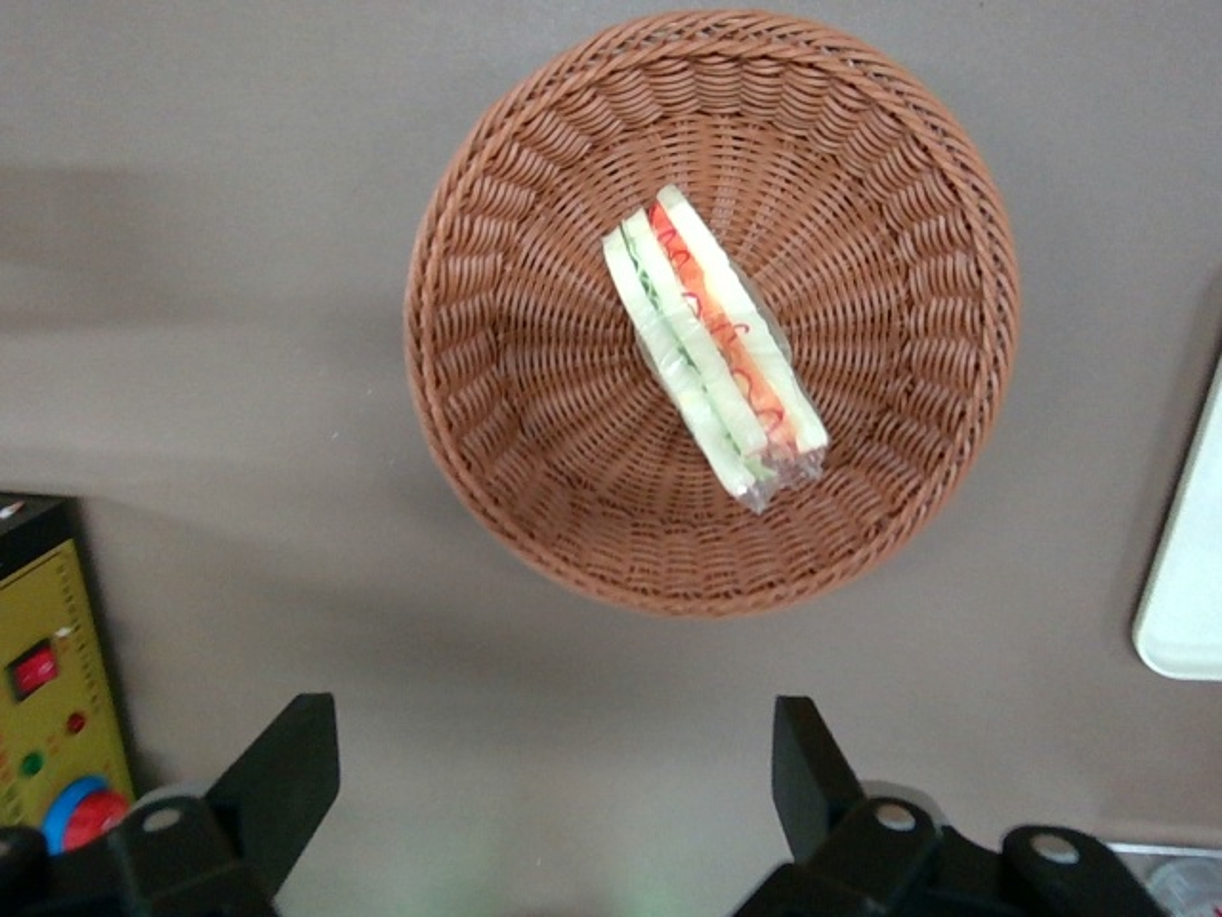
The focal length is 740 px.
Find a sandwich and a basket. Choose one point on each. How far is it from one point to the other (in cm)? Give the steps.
Sandwich: pixel (711, 344), depth ≈ 31.7 cm
Basket: pixel (487, 461), depth ≈ 39.9 cm
Offset across the image ≈ 12.0 cm
Depth offset = 39.9 − 31.7 = 8.2 cm
Total distance = √(offset across the image² + depth offset²) = √(12.0² + 8.2²) = 14.5 cm
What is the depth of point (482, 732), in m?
0.52
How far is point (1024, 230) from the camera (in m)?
0.38
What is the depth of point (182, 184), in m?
0.39
